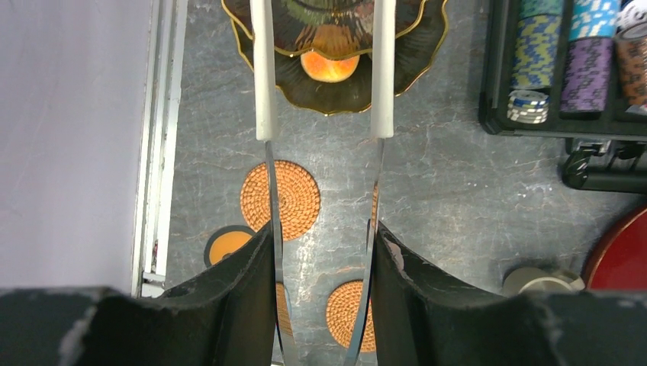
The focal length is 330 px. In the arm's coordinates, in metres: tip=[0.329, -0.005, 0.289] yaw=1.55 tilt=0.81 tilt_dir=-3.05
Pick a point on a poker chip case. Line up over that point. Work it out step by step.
Poker chip case: pixel (589, 129)
Spot straight below the gripper: (351, 181)
Error right in the picture ≈ 0.249 m
Error up in the picture ≈ 0.060 m
Picture right, in the arm's axes = (cos(yaw), sin(yaw)) = (cos(1.55), sin(1.55)) = (0.021, 1.000)
Picture up, in the arm's axes = (-sin(yaw), cos(yaw)) = (-1.000, 0.021)
Move = error right · picture right + error up · picture up = 0.249 · (0.021, 1.000) + 0.060 · (-1.000, 0.021) = (-0.055, 0.250) m
New position = tip + move = (0.329, -0.005) + (-0.055, 0.250) = (0.274, 0.245) m
Length of the move = √((-0.055)² + 0.250²) = 0.256 m
Lined up to begin with (within 0.02 m)? 0.256 ≥ 0.02, so no
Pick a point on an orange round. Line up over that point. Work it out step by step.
Orange round: pixel (326, 70)
Spot straight below the gripper: (351, 181)
Error right in the picture ≈ -0.026 m
Error up in the picture ≈ 0.128 m
Picture right, in the arm's axes = (cos(yaw), sin(yaw)) = (cos(1.55), sin(1.55)) = (0.021, 1.000)
Picture up, in the arm's axes = (-sin(yaw), cos(yaw)) = (-1.000, 0.021)
Move = error right · picture right + error up · picture up = -0.026 · (0.021, 1.000) + 0.128 · (-1.000, 0.021) = (-0.129, -0.023) m
New position = tip + move = (0.329, -0.005) + (-0.129, -0.023) = (0.200, -0.028) m
Length of the move = √((-0.129)² + (-0.023)²) = 0.131 m
Lined up to begin with (within 0.02 m)? 0.131 ≥ 0.02, so no
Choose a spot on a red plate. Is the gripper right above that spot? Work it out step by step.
Red plate: pixel (616, 264)
Spot straight below the gripper: (351, 181)
Error right in the picture ≈ 0.323 m
Error up in the picture ≈ -0.100 m
Picture right, in the arm's axes = (cos(yaw), sin(yaw)) = (cos(1.55), sin(1.55)) = (0.021, 1.000)
Picture up, in the arm's axes = (-sin(yaw), cos(yaw)) = (-1.000, 0.021)
Move = error right · picture right + error up · picture up = 0.323 · (0.021, 1.000) + (-0.100) · (-1.000, 0.021) = (0.107, 0.321) m
New position = tip + move = (0.329, -0.005) + (0.107, 0.321) = (0.436, 0.316) m
Length of the move = √(0.107² + 0.321²) = 0.338 m
Lined up (within 0.02 m)? 0.338 ≥ 0.02, so no
